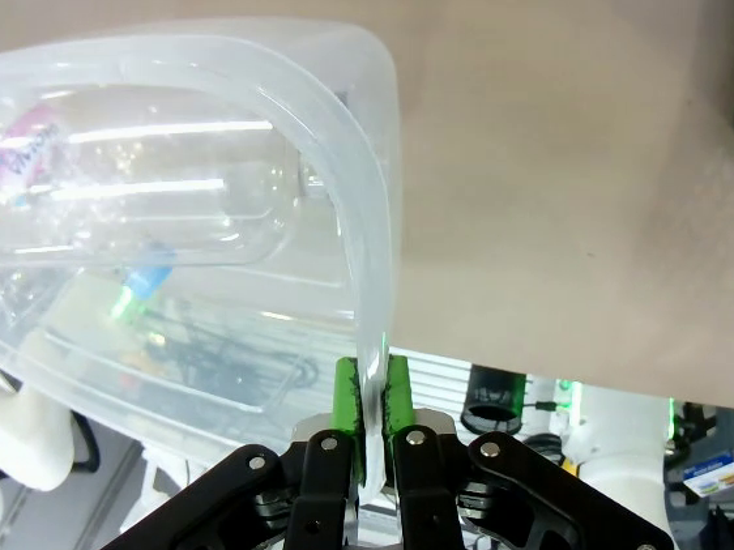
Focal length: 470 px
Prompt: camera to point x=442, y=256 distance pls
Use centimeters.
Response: Approx. 34.7 cm.

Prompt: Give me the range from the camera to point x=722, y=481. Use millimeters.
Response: Approx. 1163 mm.

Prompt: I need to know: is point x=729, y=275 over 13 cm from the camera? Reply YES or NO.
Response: YES.

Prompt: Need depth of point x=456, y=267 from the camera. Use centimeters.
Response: Approx. 34.9 cm.

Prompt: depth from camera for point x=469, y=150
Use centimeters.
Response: Approx. 28.2 cm.

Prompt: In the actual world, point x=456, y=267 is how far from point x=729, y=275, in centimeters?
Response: Approx. 21.2 cm.

